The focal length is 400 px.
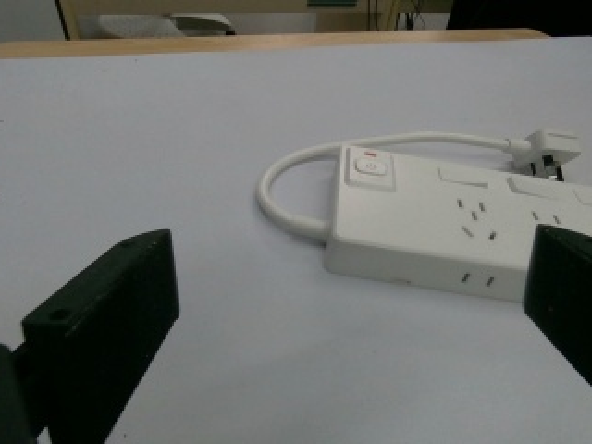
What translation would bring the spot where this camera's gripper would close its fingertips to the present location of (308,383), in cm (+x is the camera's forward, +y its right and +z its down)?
(5.2, -0.8, 5.9)

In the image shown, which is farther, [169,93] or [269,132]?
[169,93]

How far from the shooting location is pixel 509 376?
0.176 metres

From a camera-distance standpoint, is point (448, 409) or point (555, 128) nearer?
point (448, 409)

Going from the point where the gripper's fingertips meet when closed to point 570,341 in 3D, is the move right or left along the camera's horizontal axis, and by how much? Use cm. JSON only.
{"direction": "right", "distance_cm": 4.4}

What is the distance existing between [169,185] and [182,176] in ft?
0.039

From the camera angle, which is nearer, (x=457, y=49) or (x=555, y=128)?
(x=555, y=128)

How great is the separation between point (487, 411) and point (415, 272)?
0.069 meters

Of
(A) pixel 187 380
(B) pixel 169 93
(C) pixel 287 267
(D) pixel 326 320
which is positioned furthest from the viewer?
(B) pixel 169 93

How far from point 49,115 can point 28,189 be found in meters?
0.084

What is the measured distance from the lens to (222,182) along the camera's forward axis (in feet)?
0.836

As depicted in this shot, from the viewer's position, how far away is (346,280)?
0.207m

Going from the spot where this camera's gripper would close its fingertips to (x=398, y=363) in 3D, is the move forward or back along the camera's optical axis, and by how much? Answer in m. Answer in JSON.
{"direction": "forward", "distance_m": 0.063}

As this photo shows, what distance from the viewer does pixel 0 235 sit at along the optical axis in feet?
0.674

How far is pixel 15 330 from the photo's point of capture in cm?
16.9

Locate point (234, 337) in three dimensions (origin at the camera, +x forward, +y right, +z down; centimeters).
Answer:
(17.8, -2.7, 5.1)

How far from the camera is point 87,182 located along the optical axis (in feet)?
0.792

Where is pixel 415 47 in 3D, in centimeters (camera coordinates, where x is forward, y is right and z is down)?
(48.2, 14.5, -21.3)

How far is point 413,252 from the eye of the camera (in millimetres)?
196

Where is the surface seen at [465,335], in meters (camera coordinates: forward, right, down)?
(0.190, 0.082, 0.055)

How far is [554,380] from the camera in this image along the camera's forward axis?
0.579 ft

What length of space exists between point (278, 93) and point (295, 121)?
48mm

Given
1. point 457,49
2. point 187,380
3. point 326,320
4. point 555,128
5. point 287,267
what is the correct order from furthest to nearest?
point 457,49, point 555,128, point 287,267, point 326,320, point 187,380

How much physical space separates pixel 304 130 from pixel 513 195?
0.155m

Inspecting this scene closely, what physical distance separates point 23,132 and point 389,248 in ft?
0.821

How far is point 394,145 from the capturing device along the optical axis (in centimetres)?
31.0

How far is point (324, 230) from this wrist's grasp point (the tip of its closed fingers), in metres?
0.105
